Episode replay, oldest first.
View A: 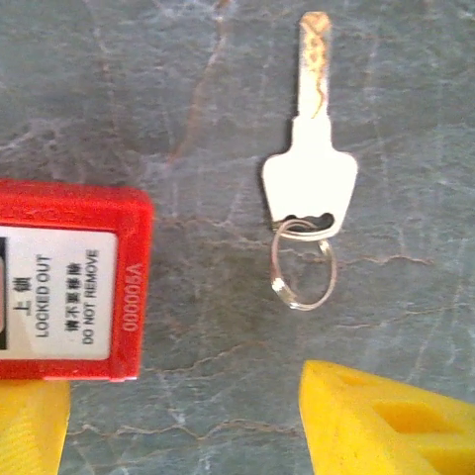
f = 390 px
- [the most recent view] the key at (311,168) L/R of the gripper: right
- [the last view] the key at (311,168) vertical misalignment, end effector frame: 5 centimetres up
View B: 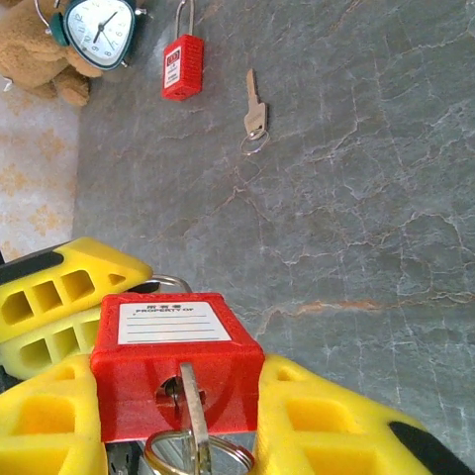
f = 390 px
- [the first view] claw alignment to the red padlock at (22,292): 3 centimetres to the left, 3 centimetres up
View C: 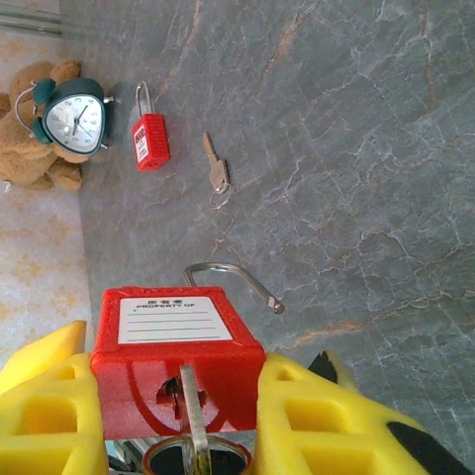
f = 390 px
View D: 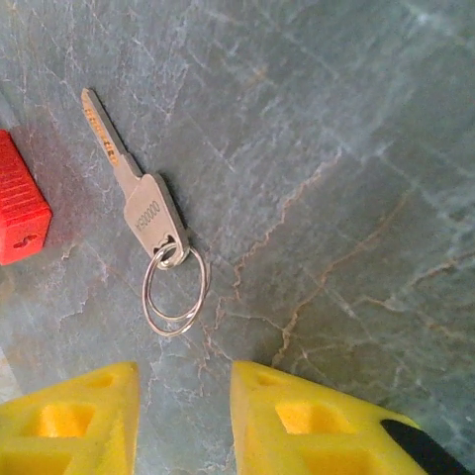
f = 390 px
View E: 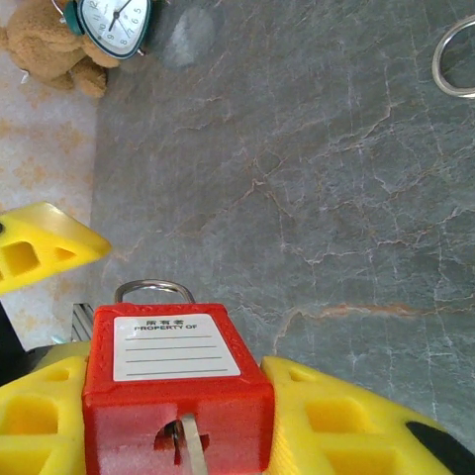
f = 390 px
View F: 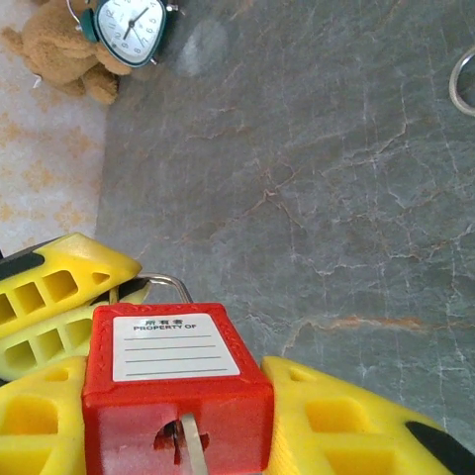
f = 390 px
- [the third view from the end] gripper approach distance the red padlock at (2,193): 7 centimetres
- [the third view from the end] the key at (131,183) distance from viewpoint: 10 centimetres
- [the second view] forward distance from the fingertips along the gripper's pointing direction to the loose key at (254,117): 21 centimetres
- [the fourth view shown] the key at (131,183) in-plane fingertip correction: 1 centimetre to the left, 4 centimetres up
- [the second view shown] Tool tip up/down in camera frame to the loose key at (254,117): up
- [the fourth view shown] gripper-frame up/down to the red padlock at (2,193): 2 centimetres up
